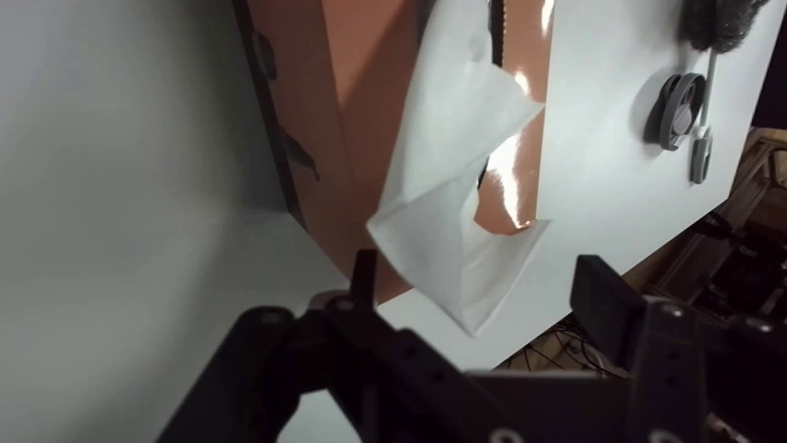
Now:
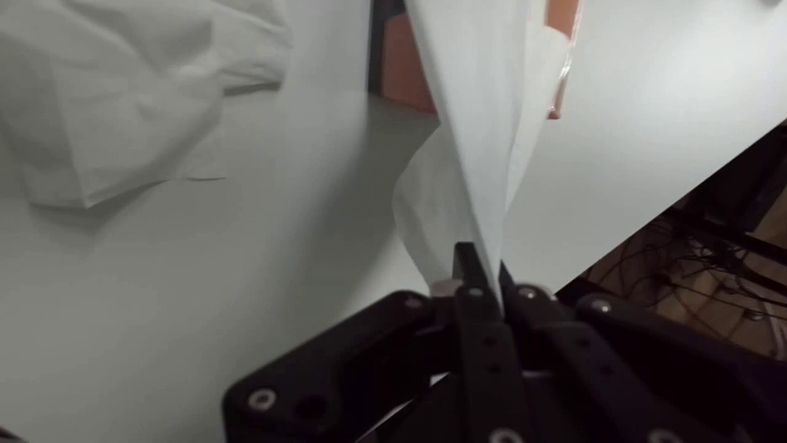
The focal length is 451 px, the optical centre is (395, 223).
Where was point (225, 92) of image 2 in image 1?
out of view
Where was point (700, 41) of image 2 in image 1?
[578, 188]
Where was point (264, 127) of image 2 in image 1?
out of view
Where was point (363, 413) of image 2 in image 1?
on the gripper
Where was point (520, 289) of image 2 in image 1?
on the gripper
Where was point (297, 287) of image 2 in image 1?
out of view
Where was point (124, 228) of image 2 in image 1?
out of view
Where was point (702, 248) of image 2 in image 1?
hidden
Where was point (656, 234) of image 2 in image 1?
hidden
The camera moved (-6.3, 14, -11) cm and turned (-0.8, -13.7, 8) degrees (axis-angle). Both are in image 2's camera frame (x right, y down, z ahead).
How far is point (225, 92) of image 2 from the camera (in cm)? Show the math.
In image 1: out of view, so can't triangulate
Depth ≈ 36.1 cm
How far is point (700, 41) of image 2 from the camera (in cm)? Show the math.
In image 1: (578, 188)
Lens distortion: small
With the camera's turn undone = (578, 188) rotated by (0.8, 13.7, -8) degrees = (712, 139)
Parallax in y = 139 − 41 = 98 px
Pixels from centre = 139 − 223 = -84 px
Depth = (focal length × move down − pixels from centre × move ahead) / parallax = (451 × 14 − (-84) × (-11)) / 98 = (6314 − 924) / 98 = 5390 / 98 = 55.0 cm
